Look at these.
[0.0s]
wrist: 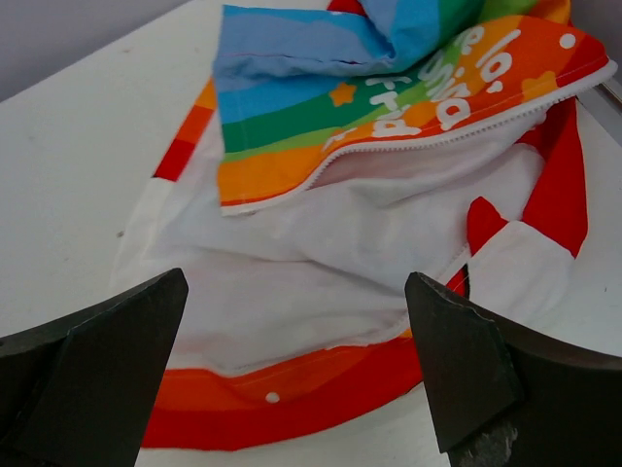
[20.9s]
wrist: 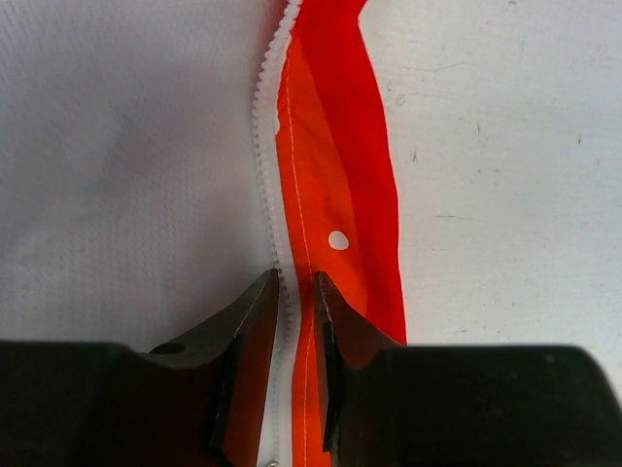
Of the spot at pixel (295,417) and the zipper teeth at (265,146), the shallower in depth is the zipper teeth at (265,146).
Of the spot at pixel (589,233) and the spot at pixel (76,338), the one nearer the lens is the spot at pixel (76,338).
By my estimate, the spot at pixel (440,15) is 13.8 cm from the camera.
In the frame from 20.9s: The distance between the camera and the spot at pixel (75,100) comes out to 11.8 cm.
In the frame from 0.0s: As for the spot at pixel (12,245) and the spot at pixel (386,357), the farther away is the spot at pixel (12,245).
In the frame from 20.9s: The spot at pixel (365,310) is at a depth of 16.7 cm.
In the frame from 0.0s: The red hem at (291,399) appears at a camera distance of 24.8 cm.
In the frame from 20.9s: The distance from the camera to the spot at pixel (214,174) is 13.5 cm.
